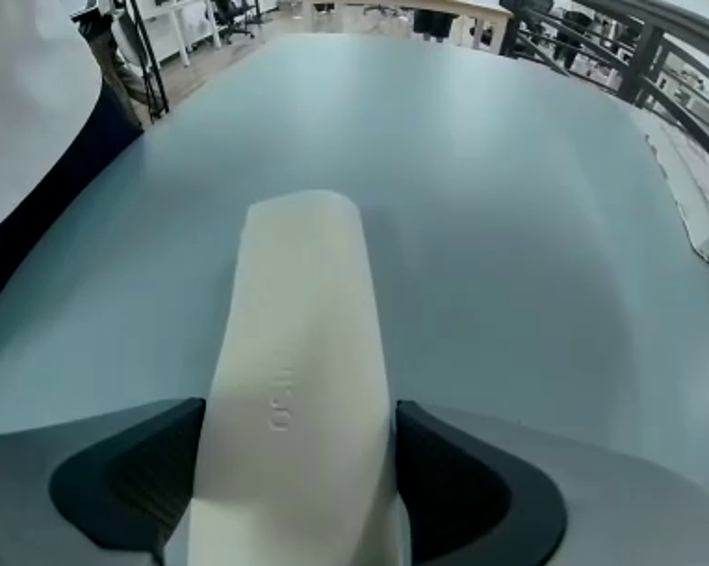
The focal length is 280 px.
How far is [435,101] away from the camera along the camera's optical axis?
26.0 centimetres

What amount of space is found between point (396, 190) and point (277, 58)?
0.332m

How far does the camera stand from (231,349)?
0.089m

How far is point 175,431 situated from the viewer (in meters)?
0.060

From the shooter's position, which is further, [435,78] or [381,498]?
[435,78]

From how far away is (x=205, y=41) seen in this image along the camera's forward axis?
10.869 feet

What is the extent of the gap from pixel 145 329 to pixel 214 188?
0.358 feet

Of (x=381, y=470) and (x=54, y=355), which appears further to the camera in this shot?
(x=54, y=355)

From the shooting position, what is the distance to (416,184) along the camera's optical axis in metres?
0.185

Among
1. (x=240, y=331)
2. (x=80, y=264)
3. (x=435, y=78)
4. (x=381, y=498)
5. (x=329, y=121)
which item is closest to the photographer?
(x=381, y=498)

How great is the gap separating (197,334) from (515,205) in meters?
0.212

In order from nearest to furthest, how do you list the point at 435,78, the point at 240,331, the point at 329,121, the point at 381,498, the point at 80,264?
the point at 381,498 < the point at 240,331 < the point at 80,264 < the point at 329,121 < the point at 435,78

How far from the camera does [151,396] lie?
0.103 metres

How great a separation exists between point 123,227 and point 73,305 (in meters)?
0.065

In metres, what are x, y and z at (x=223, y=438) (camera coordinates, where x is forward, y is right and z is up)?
(0.071, -0.037, -0.047)

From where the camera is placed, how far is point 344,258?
0.343ft

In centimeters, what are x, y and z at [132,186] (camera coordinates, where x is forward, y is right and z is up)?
(17.4, -17.6, 7.8)

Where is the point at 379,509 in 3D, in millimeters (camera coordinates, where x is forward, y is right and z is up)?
(68, 9, -63)

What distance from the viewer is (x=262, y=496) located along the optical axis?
0.062 metres

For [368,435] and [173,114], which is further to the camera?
[173,114]

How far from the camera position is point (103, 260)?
137mm

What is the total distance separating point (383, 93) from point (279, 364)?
0.960 ft

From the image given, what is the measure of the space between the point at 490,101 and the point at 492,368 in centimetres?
29.6
